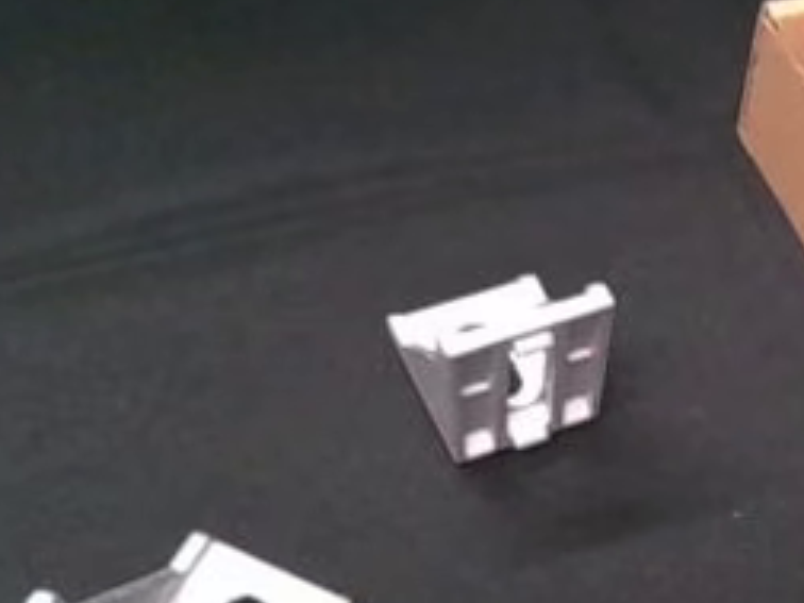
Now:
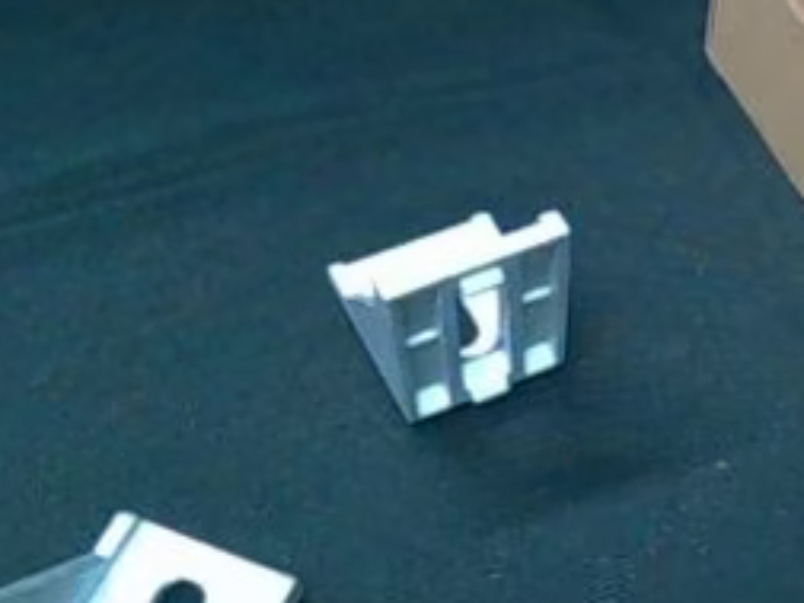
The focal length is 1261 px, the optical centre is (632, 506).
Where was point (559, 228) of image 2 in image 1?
[605, 299]
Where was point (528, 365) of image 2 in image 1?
[566, 416]
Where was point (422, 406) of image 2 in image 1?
[469, 449]
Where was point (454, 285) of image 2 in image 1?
[508, 346]
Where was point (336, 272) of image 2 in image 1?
[395, 322]
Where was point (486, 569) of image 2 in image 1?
[520, 600]
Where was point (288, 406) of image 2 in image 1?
[346, 442]
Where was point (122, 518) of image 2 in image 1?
[196, 538]
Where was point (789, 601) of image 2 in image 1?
out of view
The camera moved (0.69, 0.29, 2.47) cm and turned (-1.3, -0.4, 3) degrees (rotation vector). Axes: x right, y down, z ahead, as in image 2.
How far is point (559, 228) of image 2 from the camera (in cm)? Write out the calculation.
In image 1: (605, 299)
Lens distortion: small
Corrected for the turn = (605, 299) rotated by (1.3, 0.4, -3) degrees = (602, 271)
Disparity in x = 602 − 559 = 43 px
Pixels from centre = 602 − 632 = -30 px
Depth = (focal length × move right − pixels from centre × move ahead) / disparity = (1261 × 0.69 − (-30) × 2.47) / 43 = (870.09 − (-74.1)) / 43 = 944.19 / 43 = 22.0 cm
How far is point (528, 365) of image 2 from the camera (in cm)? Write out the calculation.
In image 1: (566, 416)
Lens distortion: small
Corrected for the turn = (566, 416) rotated by (1.3, 0.4, -3) degrees = (569, 391)
Disparity in x = 569 − 528 = 41 px
Pixels from centre = 569 − 632 = -63 px
Depth = (focal length × move right − pixels from centre × move ahead) / disparity = (1261 × 0.69 − (-63) × 2.47) / 41 = (870.09 − (-155.61)) / 41 = 1025.7 / 41 = 25.0 cm
